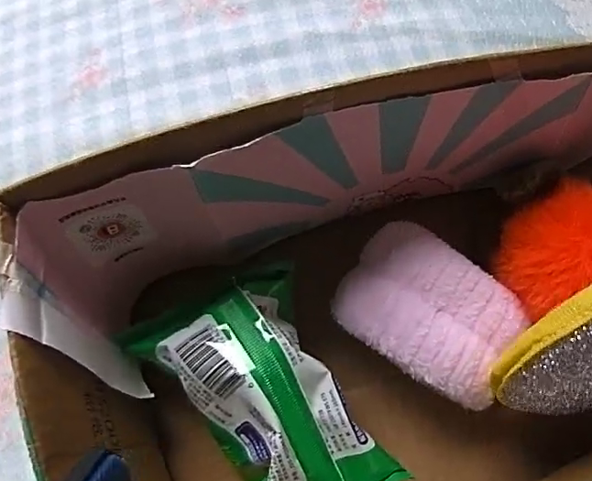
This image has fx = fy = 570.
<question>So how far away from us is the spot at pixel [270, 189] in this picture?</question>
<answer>Roughly 20.9 centimeters.</answer>
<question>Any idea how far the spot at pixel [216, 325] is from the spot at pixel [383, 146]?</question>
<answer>Roughly 9.0 centimeters.</answer>
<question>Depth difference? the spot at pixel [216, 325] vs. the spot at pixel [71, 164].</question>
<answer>Roughly 3.5 centimeters.</answer>
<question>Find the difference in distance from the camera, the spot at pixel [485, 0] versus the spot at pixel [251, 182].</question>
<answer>Roughly 10.6 centimeters.</answer>
